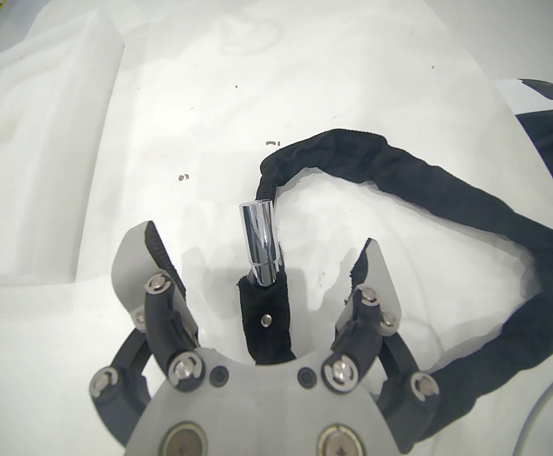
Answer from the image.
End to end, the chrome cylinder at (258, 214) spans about 5 cm.
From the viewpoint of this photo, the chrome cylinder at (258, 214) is 11 cm away.
